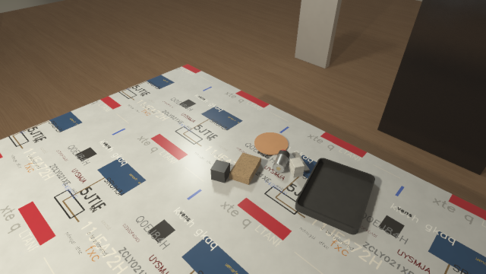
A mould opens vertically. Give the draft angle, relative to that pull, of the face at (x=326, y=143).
90°.
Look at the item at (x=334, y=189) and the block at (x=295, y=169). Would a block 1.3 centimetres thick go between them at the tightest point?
Yes.
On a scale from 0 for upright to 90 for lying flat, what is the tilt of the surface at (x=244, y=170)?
90°.
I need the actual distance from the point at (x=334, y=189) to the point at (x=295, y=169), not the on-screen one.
10.9 centimetres.
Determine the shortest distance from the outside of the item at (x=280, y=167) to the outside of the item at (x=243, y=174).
3.8 centimetres.
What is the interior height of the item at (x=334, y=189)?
1.7 centimetres.
